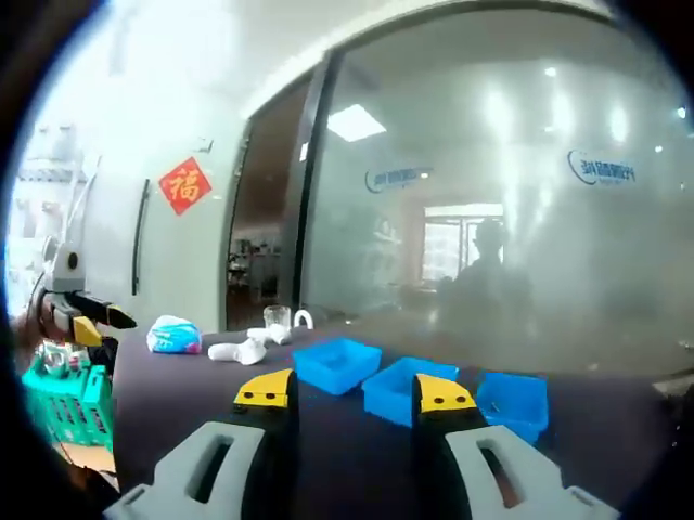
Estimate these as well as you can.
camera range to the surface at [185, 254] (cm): 128
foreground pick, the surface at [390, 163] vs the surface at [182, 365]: surface at [182, 365]
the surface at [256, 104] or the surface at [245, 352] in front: surface at [245, 352]
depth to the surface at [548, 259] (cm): 41
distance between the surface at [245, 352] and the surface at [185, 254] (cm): 131
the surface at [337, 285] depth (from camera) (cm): 81
